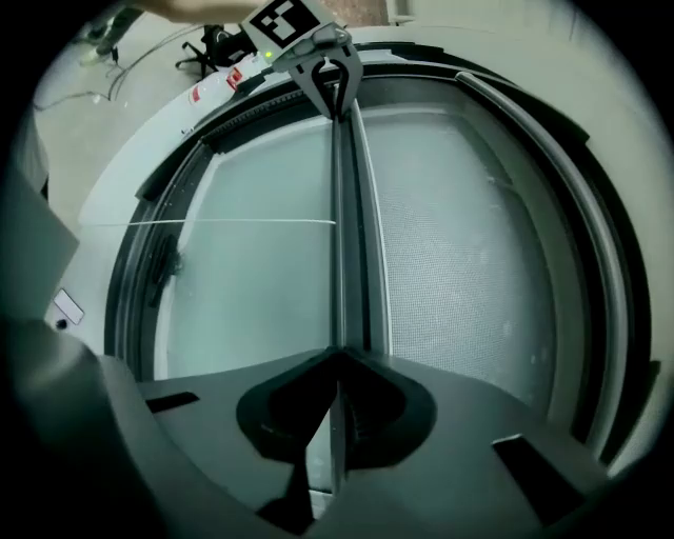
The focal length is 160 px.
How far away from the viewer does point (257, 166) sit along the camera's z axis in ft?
1.04

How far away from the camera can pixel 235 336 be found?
196mm

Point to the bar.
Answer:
(344,243)

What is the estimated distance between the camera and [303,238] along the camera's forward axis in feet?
0.72

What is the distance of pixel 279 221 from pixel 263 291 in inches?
4.42

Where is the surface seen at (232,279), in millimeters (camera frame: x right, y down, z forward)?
(-172, 16, 227)

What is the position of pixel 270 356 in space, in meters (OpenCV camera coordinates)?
(-0.088, 0.111, 0.179)

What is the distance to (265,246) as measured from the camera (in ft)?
0.76

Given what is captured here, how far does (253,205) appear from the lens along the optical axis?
0.887ft

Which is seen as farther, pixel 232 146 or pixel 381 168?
pixel 232 146

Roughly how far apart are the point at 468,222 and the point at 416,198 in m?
0.08

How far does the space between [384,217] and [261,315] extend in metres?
0.21

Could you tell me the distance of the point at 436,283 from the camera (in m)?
0.17

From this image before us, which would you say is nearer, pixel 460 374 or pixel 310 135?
pixel 460 374

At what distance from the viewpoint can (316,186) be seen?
24.8 cm

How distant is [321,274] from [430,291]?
0.13 m

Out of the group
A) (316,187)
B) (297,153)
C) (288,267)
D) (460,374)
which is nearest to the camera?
(460,374)

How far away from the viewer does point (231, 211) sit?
0.28 m
